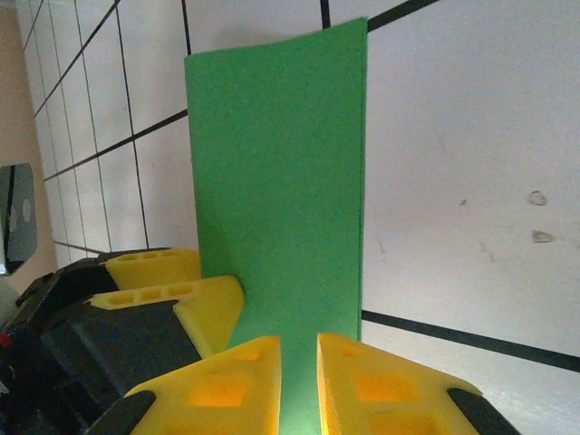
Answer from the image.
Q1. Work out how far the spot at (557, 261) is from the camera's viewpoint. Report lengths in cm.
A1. Approximately 8.8 cm.

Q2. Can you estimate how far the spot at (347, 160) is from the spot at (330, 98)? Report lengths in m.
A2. Approximately 0.024 m.

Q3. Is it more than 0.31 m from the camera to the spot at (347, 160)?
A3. No.

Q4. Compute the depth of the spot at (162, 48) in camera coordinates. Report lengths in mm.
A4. Approximately 222 mm.

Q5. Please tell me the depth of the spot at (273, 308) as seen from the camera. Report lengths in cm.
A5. Approximately 16.7 cm.

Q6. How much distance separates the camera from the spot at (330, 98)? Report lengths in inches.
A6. Approximately 5.2 in.

